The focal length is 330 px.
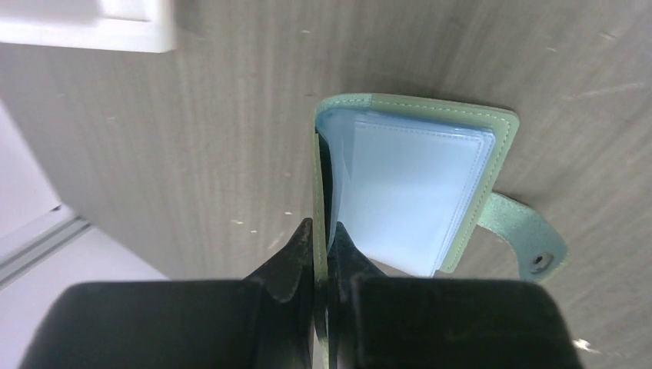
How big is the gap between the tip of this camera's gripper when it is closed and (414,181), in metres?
0.047

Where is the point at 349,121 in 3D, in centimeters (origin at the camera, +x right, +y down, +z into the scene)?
(1.0, -2.7, 14.1)

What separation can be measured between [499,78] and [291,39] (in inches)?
3.65

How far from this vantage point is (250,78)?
184 millimetres

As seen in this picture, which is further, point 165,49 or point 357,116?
point 165,49

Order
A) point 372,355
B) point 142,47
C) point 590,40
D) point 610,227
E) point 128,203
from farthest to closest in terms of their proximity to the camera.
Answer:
point 128,203 > point 142,47 > point 610,227 > point 590,40 > point 372,355

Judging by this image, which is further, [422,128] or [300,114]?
[300,114]

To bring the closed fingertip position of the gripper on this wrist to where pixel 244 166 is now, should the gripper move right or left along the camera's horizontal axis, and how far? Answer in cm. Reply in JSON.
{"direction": "left", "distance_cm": 5.5}

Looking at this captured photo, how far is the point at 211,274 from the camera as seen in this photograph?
0.389 m

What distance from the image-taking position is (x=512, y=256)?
16.7 centimetres

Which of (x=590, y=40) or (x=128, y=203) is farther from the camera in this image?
(x=128, y=203)

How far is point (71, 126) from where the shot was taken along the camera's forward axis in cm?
34.2

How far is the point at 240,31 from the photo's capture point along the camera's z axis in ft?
0.553

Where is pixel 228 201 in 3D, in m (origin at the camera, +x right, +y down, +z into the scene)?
(-0.079, 0.012, 0.272)

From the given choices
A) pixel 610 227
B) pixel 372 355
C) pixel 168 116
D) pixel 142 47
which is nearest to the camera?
pixel 372 355

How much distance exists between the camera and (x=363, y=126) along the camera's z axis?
14.0cm

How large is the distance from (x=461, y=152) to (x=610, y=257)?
81 millimetres

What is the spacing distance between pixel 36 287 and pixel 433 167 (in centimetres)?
66.4

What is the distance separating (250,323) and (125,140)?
324mm

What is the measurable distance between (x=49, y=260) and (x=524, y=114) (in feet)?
2.352

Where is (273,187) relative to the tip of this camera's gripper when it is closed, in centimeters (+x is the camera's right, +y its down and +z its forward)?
(-3.4, -1.7, 8.3)

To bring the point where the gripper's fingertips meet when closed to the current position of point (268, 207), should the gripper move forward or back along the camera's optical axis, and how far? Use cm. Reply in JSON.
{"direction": "forward", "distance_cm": 9.9}

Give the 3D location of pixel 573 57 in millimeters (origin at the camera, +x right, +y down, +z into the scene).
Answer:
(82, -43, 109)

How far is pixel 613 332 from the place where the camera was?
164 mm

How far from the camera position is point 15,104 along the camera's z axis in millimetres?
385

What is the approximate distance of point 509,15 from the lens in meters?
0.111

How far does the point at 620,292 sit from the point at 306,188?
0.167 meters
